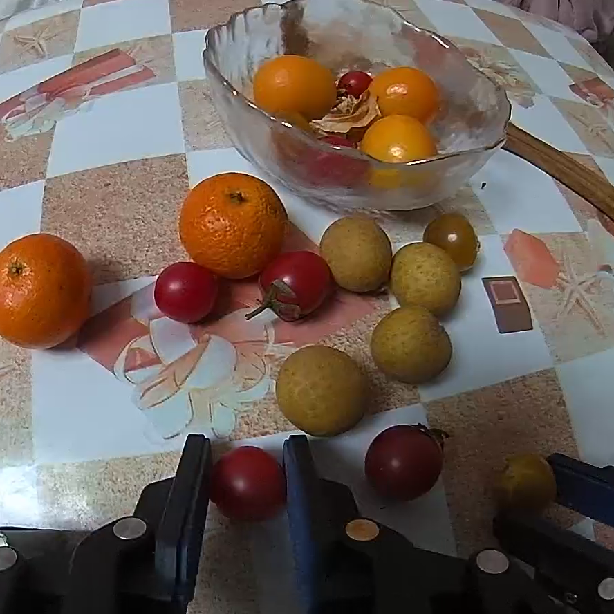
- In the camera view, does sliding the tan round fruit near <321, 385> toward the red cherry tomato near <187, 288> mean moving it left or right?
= left
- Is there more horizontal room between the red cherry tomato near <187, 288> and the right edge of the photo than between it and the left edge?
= yes
